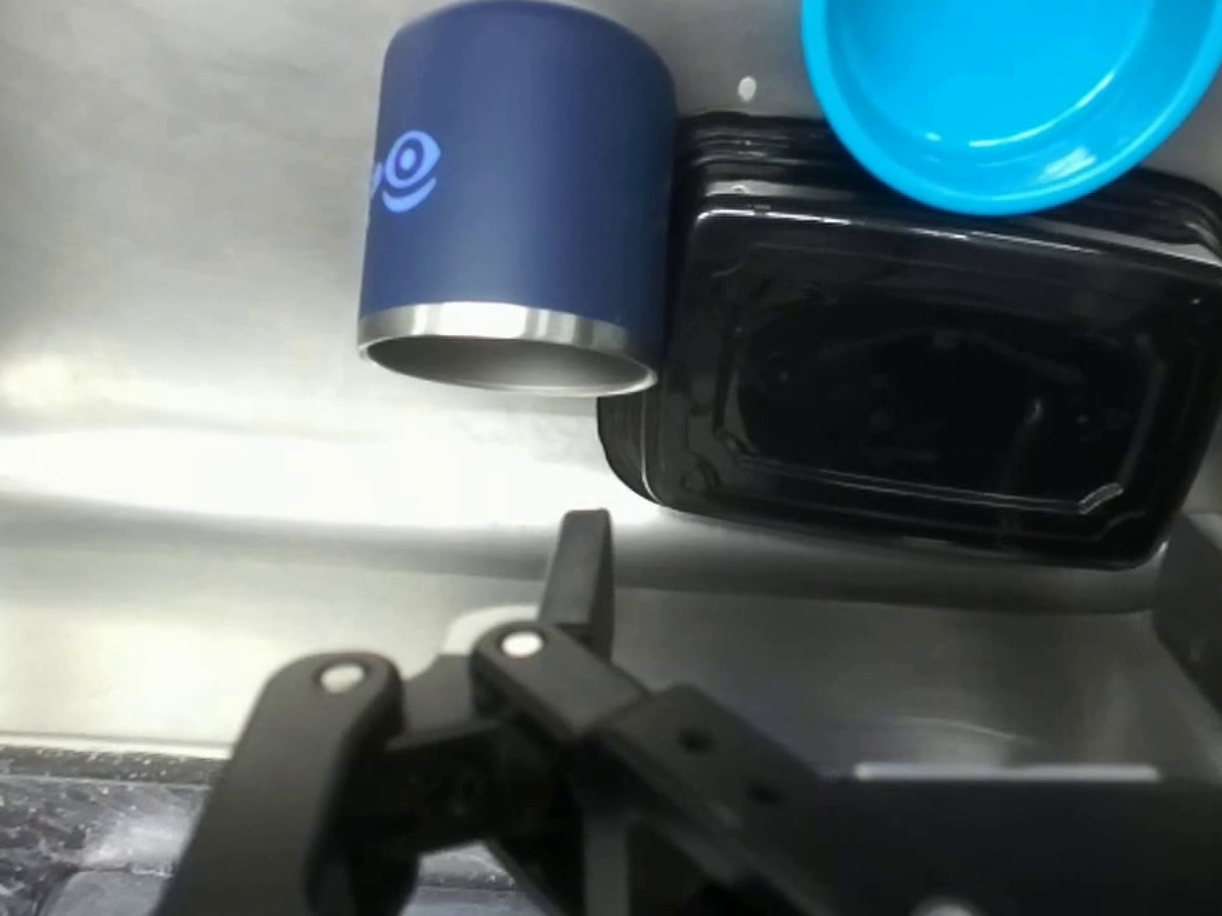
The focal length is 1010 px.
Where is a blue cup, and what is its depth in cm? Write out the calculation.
Pixel: (520, 185)
Endpoints: (371, 183), (669, 205)
Size in pixels = sqrt((669 - 371)**2 + (205 - 183)**2) = 299 px
Physical size ~ 8.2 cm
Distance = focal length * physical size / size in pixels = 1010 * 8.2 / 299 = 27.7 cm
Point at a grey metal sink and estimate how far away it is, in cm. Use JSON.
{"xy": [155, 240], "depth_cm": 35.6}
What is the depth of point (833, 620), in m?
0.381
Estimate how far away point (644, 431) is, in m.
0.334
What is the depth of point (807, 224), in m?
0.302
